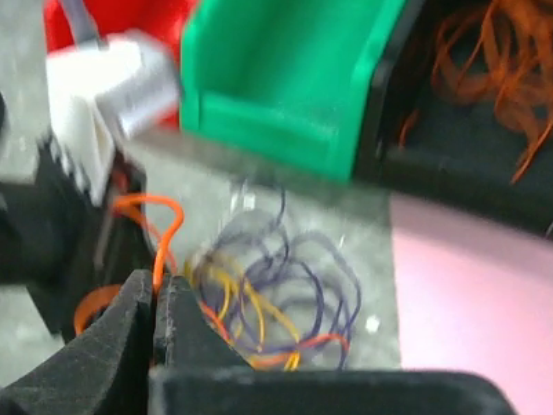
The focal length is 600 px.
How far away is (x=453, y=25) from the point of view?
0.410m

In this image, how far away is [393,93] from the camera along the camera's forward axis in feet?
1.131

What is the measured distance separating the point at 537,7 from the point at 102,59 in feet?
0.883

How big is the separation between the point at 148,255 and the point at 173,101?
9.3 cm

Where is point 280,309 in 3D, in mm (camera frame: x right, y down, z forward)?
(1, 63, 373)

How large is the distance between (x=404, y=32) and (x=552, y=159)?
0.117m

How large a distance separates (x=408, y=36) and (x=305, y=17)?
0.136 meters

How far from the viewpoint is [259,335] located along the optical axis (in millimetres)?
368

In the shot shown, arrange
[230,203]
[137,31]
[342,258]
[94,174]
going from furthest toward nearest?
1. [137,31]
2. [230,203]
3. [342,258]
4. [94,174]

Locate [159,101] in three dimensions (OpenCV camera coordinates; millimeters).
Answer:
(-55, -49, 273)

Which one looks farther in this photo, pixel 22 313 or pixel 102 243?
pixel 22 313

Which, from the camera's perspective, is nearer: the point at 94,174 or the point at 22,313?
the point at 94,174

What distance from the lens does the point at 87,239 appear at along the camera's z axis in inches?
10.76

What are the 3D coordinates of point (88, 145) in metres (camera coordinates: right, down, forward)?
(-0.084, -0.028, 0.259)

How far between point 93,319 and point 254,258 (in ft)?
0.405

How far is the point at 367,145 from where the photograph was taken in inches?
13.62

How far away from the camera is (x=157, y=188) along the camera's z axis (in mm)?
425

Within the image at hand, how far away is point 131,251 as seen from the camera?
0.308 metres

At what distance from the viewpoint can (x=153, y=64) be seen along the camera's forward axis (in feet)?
0.865

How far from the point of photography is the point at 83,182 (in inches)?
10.49

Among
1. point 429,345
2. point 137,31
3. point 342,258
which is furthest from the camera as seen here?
point 137,31

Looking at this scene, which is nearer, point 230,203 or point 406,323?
point 406,323

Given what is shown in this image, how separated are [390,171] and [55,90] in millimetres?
188
